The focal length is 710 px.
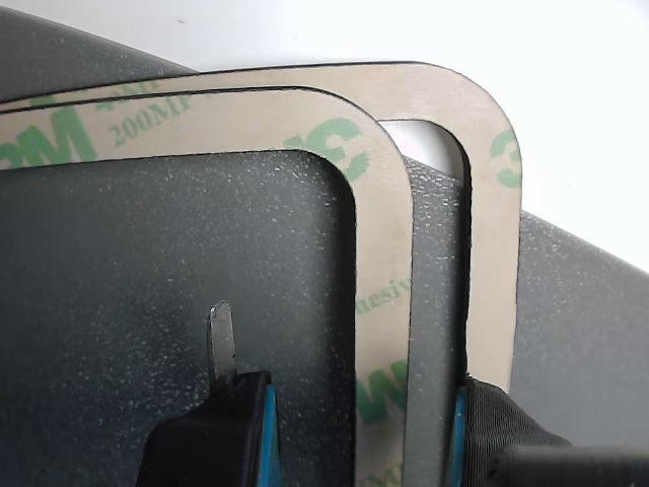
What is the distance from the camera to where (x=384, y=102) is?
0.402 feet

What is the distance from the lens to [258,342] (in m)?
0.14

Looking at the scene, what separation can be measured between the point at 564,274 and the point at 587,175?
23mm

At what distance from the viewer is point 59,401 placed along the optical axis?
0.14 meters

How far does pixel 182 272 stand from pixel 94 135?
35mm

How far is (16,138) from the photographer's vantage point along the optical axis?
4.36 inches

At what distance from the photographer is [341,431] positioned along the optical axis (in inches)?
5.94

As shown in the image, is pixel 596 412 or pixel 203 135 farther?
pixel 596 412

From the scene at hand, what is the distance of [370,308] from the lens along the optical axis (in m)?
0.13

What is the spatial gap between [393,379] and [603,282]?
2.14 inches

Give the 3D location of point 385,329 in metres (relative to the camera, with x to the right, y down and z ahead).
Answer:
(0.009, 0.013, 0.132)

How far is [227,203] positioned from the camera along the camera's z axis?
132 mm

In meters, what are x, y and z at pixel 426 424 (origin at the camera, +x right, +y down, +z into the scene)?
(0.020, 0.037, 0.153)

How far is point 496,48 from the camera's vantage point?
130mm

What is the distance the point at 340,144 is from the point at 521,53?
0.147 ft

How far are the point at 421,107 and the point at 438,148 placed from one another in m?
0.01

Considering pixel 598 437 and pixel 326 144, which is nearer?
pixel 326 144

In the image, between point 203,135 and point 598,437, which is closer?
point 203,135

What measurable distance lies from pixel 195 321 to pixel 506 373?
0.07 meters

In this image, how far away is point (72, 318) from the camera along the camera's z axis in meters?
0.14

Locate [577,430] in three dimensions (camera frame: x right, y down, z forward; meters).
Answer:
(0.060, 0.043, 0.161)
